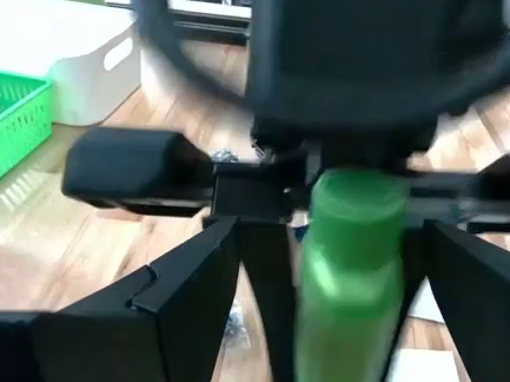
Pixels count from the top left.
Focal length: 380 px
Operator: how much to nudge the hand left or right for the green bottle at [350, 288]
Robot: Right by 2mm
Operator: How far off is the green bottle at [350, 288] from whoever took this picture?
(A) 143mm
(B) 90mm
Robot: B
